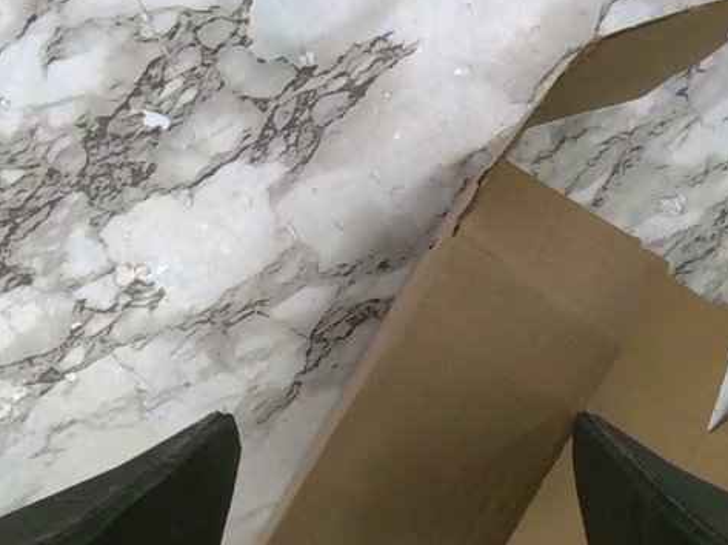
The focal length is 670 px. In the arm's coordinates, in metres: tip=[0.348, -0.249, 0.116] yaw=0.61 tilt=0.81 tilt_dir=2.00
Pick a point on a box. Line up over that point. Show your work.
Box: at (545, 327)
Spot straight below the gripper: (401, 425)
Offset right in the picture ~ 0.032 m
Offset up in the picture ~ 0.023 m
Picture right, in the arm's axes = (cos(yaw), sin(yaw)) = (cos(0.61), sin(0.61)) = (0.820, 0.573)
Picture up, in the arm's axes = (-sin(yaw), cos(yaw)) = (-0.573, 0.820)
Move = offset right * picture right + offset up * picture up = 0.032 * (0.820, 0.573) + 0.023 * (-0.573, 0.820) = (0.013, 0.037) m
Goal = tip + move = (0.348, -0.249) + (0.013, 0.037) = (0.361, -0.212) m
Distance to move = sqrt(0.013**2 + 0.037**2) = 0.039 m
Lined up before moving (within 0.02 m)? 0.039 >= 0.02, so no
